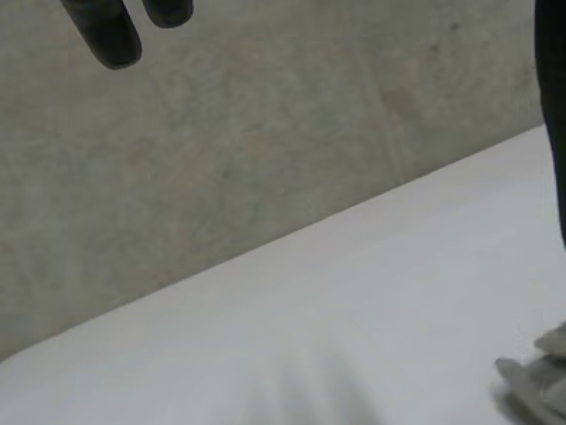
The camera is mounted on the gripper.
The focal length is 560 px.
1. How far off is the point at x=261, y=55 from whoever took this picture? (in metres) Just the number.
0.677
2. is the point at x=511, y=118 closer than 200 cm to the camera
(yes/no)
yes
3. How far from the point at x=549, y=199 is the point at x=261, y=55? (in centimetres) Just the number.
37.3
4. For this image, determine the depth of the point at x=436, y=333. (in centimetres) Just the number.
38.3
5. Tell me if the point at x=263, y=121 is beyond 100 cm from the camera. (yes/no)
no
